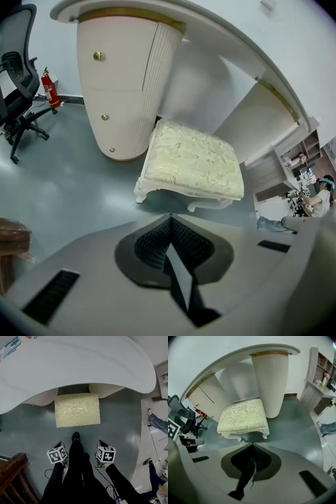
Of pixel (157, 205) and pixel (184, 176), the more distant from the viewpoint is pixel (157, 205).
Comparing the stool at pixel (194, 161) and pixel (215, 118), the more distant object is pixel (215, 118).
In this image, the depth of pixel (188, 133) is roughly 0.302m.
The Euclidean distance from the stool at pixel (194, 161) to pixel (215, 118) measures 0.709m.
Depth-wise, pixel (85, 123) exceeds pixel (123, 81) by 0.421m.
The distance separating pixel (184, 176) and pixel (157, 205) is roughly 0.397m.
